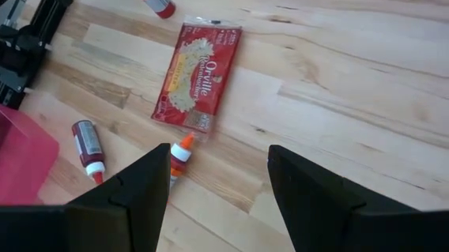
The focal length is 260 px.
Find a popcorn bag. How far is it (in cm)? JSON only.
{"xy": [186, 109], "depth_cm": 37.5}
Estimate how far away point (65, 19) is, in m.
0.59
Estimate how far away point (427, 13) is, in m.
0.29
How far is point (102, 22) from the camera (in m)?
0.53
